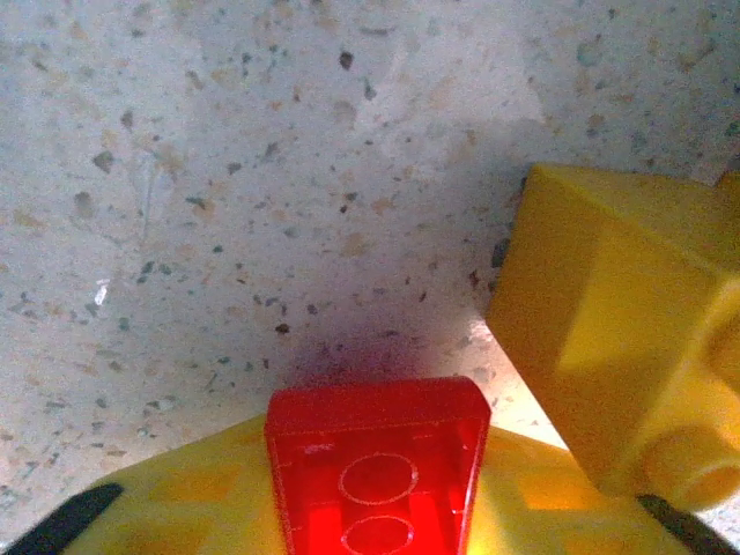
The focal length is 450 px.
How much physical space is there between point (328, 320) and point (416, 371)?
0.073 feet

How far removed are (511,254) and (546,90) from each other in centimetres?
2.7

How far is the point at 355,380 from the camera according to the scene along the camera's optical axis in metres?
0.090

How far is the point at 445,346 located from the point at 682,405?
45 mm

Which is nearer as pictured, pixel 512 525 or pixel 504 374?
pixel 512 525

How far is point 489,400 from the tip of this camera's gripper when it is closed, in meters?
0.027

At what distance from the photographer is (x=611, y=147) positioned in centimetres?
7.4

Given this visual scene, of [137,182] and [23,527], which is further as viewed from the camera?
[23,527]

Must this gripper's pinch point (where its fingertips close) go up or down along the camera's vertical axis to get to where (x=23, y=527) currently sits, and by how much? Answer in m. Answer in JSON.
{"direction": "down", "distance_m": 0.019}

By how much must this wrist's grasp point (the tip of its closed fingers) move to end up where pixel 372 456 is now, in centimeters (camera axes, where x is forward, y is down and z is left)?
(-2.8, -0.8, 0.1)

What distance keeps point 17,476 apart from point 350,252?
3.18 inches

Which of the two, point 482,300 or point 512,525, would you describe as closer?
point 512,525

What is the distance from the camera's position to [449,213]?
0.075 meters

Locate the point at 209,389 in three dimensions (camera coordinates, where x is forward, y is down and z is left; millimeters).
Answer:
(85, 21, 30)

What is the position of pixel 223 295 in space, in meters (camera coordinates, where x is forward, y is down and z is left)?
(0.076, 0.003, 0.025)

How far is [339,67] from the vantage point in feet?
0.202

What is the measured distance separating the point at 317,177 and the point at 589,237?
40mm

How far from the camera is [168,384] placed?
83 mm

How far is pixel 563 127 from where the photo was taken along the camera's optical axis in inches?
2.78

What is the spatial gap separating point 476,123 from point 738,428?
0.051m

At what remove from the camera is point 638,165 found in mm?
76

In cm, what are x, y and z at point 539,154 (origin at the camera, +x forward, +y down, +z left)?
(7.2, -2.0, -2.7)

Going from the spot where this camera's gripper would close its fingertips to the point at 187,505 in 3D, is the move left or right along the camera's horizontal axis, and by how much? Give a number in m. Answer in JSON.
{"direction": "left", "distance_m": 0.025}

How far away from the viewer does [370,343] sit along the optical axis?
0.086 metres

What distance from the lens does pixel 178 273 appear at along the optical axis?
2.86 inches
